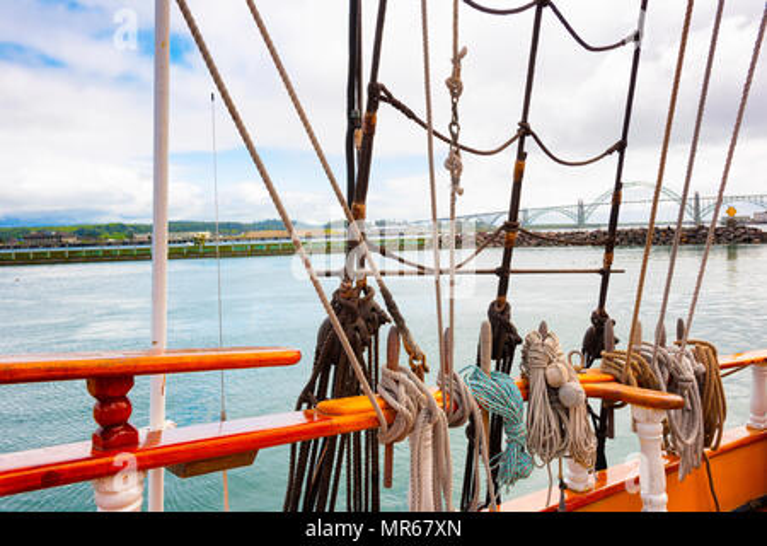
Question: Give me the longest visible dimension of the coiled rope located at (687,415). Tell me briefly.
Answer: Roughly 1.4 ft.

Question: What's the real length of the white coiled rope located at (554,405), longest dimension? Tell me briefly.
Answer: 1.8 ft end to end.

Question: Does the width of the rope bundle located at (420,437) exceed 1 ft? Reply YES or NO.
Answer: NO.

